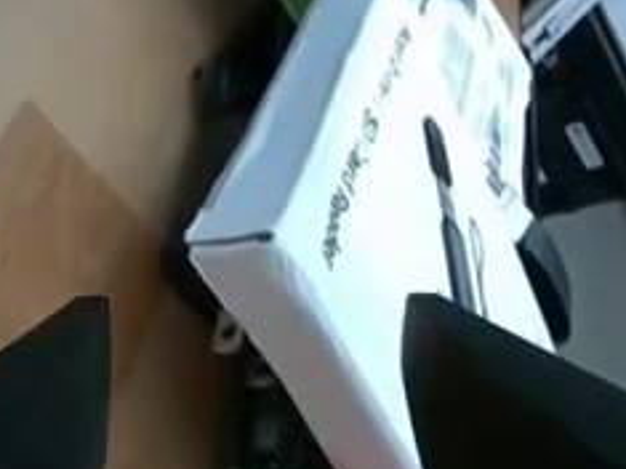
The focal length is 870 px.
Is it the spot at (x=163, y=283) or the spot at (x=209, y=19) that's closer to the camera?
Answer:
The spot at (x=163, y=283)
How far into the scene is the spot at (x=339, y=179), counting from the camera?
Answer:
13.9cm
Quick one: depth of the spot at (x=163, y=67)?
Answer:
19.5cm
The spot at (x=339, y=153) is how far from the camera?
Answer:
14.0cm
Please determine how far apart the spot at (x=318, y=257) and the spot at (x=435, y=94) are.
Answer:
7.3cm
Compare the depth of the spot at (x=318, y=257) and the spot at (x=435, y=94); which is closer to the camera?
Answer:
The spot at (x=318, y=257)
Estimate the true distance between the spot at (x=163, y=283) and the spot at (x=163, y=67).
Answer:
5.3cm
